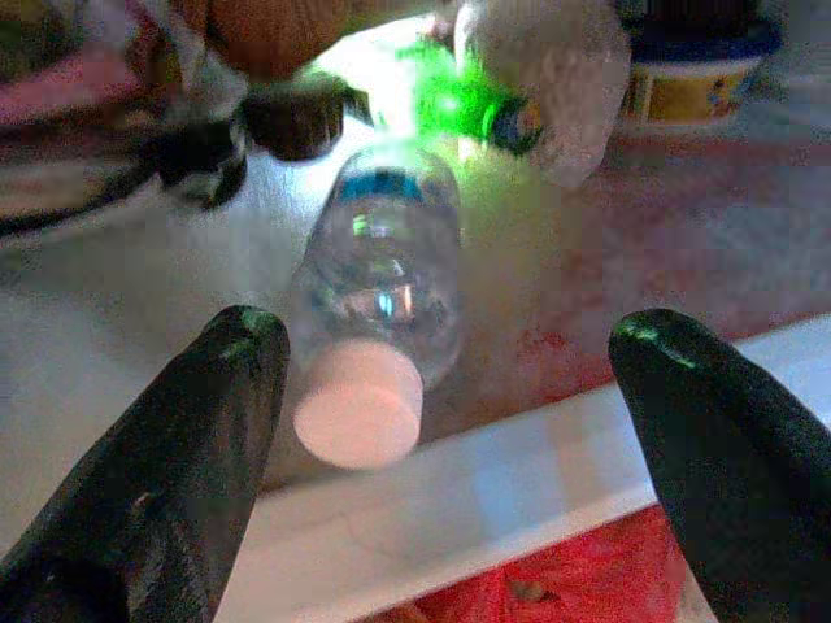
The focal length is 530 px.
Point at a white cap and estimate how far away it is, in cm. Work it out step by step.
Pixel: (359, 409)
Opposite edges: (303, 399), (420, 409)
Size in the image = sqrt((420 - 303)**2 + (409 - 399)**2) = 117 px
Actual size ~ 2.3 cm
Distance = focal length * actual size / size in the image = 530 * 2.3 / 117 = 10.4 cm
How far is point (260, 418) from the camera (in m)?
0.086
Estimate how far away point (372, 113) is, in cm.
33.8
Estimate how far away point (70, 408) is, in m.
0.173
